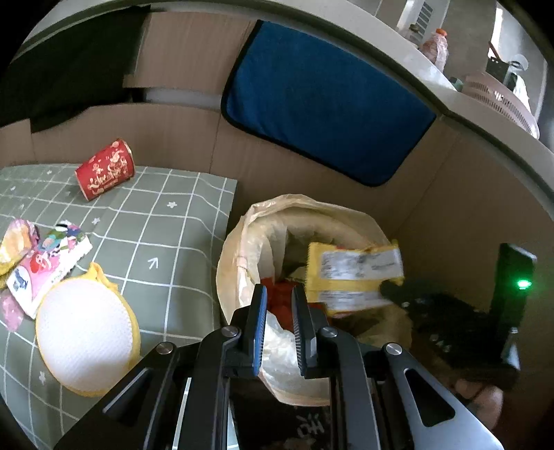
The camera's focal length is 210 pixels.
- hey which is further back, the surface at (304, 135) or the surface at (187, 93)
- The surface at (304, 135)
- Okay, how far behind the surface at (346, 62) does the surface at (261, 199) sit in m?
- Approximately 0.169 meters
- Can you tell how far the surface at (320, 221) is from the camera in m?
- Approximately 0.301 meters
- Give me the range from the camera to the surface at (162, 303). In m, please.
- Approximately 0.166 meters
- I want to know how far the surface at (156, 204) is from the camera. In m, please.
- Approximately 0.250 meters
